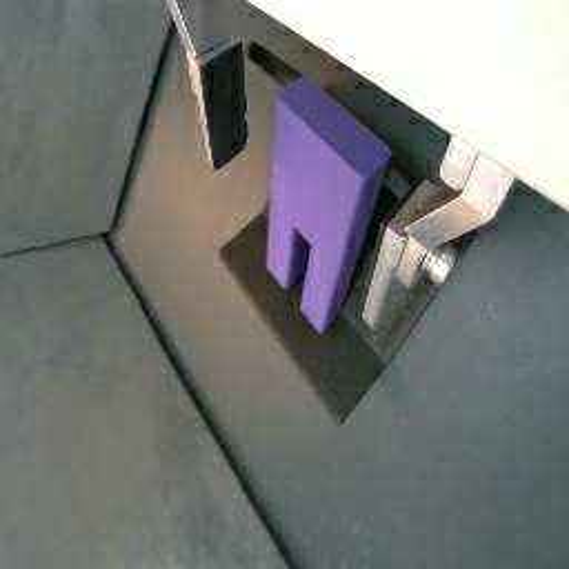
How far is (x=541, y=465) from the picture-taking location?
0.179 m

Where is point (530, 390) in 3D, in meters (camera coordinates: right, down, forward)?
(0.131, 0.041, 0.179)

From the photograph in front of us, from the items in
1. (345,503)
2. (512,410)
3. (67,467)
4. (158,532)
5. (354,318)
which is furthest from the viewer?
(67,467)

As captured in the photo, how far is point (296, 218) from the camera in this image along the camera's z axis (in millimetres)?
184

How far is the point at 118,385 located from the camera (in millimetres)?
325

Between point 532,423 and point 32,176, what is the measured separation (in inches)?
17.26

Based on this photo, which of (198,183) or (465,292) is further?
(198,183)

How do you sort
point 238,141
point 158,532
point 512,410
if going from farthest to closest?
point 158,532 → point 512,410 → point 238,141

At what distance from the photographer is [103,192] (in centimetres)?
35.8

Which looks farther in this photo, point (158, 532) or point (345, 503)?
point (158, 532)

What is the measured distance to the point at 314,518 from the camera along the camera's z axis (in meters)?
0.262

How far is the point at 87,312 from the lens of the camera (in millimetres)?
353

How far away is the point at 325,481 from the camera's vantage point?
254 millimetres

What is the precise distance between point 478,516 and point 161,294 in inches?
11.41

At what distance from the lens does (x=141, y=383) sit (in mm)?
325

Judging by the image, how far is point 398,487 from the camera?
0.223 meters

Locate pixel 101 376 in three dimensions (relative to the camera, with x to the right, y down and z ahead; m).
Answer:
(-0.169, 0.066, 0.329)

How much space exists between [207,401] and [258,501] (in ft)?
0.261

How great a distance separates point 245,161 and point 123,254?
18.3 cm

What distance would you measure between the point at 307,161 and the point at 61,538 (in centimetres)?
30.3

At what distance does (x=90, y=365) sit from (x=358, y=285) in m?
0.266

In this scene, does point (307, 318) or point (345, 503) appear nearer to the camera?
point (307, 318)

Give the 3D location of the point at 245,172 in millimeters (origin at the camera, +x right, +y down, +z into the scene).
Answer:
(-25, -66, 272)
